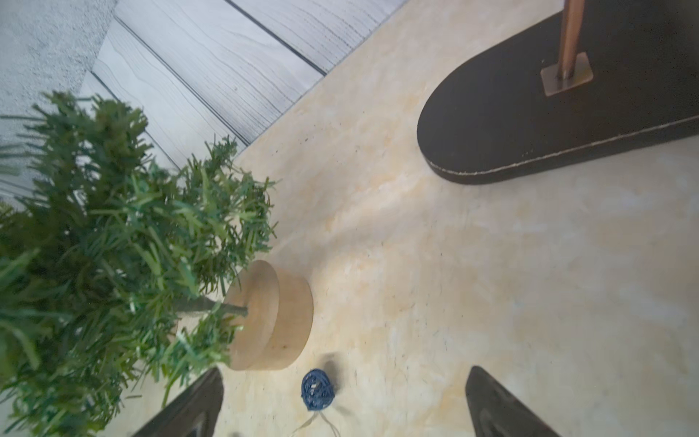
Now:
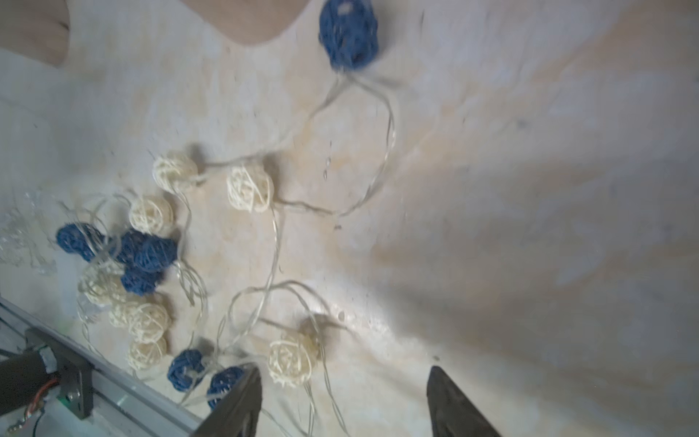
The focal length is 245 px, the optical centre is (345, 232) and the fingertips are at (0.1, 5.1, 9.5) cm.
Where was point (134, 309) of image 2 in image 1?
out of view
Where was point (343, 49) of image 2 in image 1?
[314, 407]
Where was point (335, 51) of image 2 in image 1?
[309, 405]
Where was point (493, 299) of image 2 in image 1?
out of view
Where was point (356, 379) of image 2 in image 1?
out of view
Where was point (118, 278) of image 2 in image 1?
out of view
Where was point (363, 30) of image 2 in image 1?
[323, 397]
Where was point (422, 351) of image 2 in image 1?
out of view
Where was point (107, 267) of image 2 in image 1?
out of view
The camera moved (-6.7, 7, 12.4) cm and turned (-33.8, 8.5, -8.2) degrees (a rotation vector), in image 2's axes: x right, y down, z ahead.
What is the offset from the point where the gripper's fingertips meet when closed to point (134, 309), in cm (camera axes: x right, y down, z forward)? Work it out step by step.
Same point in image 1: out of view, so can't triangulate
Depth by eye ~ 22.2 cm
Right of the camera ~ -19.2 cm
Down from the camera ~ 6.5 cm
From the fingertips = (right, down, depth) - fingertips = (-19.2, 6.5, 22.2) - (0.1, 5.1, 9.5) = (-19.3, 1.4, 12.7) cm
If I closed now, would that point be between the fingertips? no
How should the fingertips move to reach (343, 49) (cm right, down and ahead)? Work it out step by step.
Same point in image 1: (314, 407)
Lens distortion: small, but non-square pixels can throw off triangulation
Depth by eye ~ 11.1 cm
Right of the camera ~ -0.1 cm
Down from the camera ~ -7.8 cm
From the fingertips = (right, down, depth) - fingertips = (-0.1, -7.8, 11.1) - (0.1, 5.1, 9.5) = (-0.2, -12.9, 1.6) cm
If I closed now, would that point be between the fingertips? no
